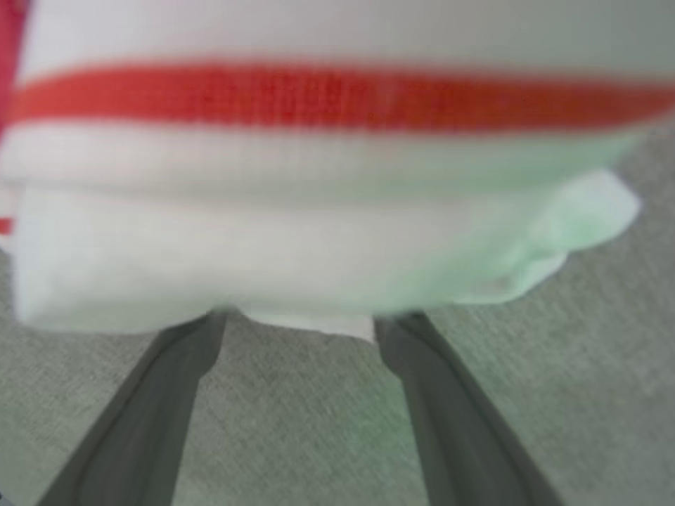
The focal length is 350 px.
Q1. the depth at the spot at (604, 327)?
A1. 9.5 cm.

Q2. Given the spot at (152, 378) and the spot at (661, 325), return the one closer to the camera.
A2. The spot at (152, 378).

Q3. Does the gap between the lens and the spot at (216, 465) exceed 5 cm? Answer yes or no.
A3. Yes.

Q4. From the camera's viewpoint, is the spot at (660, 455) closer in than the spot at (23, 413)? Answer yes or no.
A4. No.

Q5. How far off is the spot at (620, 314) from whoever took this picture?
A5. 9.5 cm.

